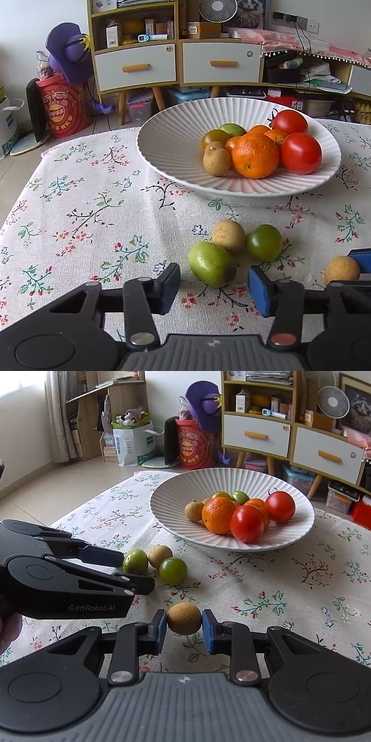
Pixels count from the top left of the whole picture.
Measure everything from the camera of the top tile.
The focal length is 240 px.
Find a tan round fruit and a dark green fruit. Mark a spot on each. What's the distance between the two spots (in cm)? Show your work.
Tan round fruit: at (229, 236), depth ≈ 16.2 cm
Dark green fruit: at (264, 242), depth ≈ 15.9 cm
Gap across the image ≈ 2.4 cm
Depth gap = 16.2 - 15.9 = 0.3 cm
Straight-line distance = √(gap across the image² + depth gap²) = √(2.4² + 0.3²) = 2.4 cm
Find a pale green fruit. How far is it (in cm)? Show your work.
Position in the image: (212, 263)
Edge pixels: (191, 247), (230, 281)
Size in the image = √((230 - 191)² + (281 - 247)²) = 52 px
True size ≈ 3.3 cm
Distance = focal length · true size / size in the image = 240 · 3.3 / 52 = 15.2 cm
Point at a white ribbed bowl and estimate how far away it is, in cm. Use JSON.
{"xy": [173, 149], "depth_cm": 23.1}
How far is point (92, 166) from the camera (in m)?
0.256
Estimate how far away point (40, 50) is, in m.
0.754
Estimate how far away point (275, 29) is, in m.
0.992
